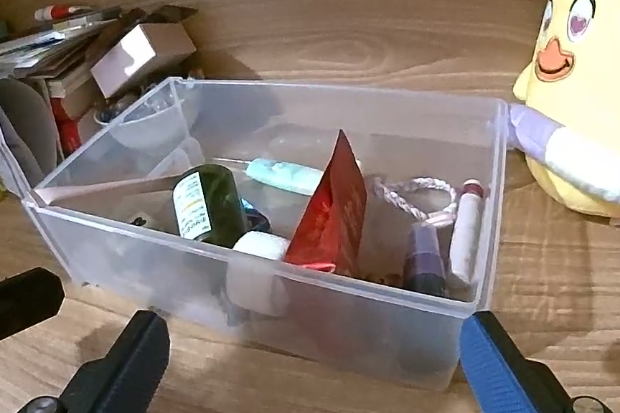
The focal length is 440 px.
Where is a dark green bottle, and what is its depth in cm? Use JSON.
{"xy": [205, 196], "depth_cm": 25.1}
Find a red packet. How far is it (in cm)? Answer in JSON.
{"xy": [325, 244], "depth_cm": 20.1}
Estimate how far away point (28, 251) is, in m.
0.319
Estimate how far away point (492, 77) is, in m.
0.350
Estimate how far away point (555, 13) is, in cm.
22.6
